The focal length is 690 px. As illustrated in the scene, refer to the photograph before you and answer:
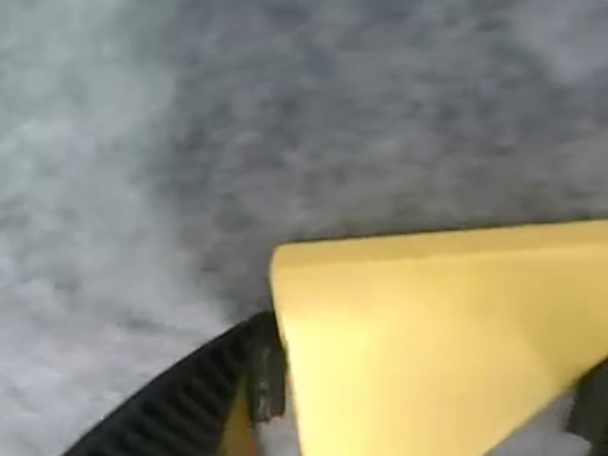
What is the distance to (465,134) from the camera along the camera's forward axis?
0.332 ft

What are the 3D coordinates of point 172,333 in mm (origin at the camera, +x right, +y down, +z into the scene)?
(-23, 19, 123)

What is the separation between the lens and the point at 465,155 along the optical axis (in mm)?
103

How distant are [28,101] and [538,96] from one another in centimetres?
7.4

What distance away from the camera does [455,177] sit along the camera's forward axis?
0.10 m

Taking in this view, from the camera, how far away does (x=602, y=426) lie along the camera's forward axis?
3.88 inches

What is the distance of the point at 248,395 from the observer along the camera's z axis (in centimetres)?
11.1

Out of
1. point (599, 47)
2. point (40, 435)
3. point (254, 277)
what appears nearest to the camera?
point (599, 47)

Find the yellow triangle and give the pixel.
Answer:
[475, 347]

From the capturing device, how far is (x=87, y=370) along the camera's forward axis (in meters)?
0.13

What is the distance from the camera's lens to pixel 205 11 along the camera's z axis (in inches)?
3.72

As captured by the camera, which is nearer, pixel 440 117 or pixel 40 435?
pixel 440 117

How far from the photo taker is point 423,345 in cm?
10.8

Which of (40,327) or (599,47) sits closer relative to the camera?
(599,47)

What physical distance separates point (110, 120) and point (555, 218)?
69 millimetres

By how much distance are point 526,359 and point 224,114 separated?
0.06m

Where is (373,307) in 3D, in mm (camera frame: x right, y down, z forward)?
(10, 12, 105)

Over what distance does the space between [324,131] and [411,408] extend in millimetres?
48
